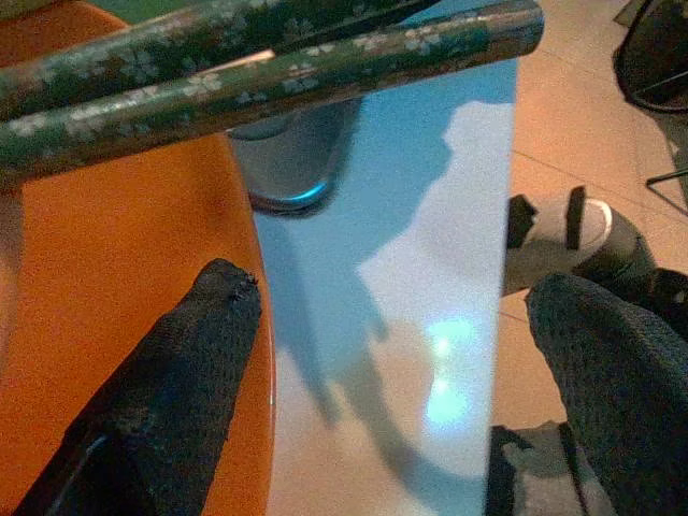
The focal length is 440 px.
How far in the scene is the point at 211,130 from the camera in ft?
0.237

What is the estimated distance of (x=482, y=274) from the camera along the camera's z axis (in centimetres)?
17.3

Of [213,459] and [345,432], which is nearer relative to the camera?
[213,459]

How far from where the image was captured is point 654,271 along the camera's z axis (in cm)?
38.0

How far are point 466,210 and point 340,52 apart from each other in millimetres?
124

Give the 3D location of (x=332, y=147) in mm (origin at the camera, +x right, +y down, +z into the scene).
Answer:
(-6, -45, 171)

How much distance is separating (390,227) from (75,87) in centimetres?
11.6

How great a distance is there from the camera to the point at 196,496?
6.8 centimetres

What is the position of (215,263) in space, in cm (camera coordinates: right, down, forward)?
(-3.0, 0.1, 9.9)

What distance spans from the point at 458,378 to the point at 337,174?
3.47 inches

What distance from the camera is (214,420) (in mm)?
74

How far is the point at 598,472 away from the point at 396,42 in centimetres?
8.1

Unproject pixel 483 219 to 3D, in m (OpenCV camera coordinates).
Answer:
(0.058, -0.018, 0.184)

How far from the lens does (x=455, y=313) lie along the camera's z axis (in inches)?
6.41

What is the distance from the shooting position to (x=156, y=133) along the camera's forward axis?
0.068 m

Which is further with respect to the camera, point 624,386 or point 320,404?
point 320,404

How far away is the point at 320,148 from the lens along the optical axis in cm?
16.8

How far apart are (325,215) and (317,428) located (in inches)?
2.89

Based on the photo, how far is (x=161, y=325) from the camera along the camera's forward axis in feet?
0.242

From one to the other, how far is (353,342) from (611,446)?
3.36 inches

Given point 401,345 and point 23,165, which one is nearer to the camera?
point 23,165
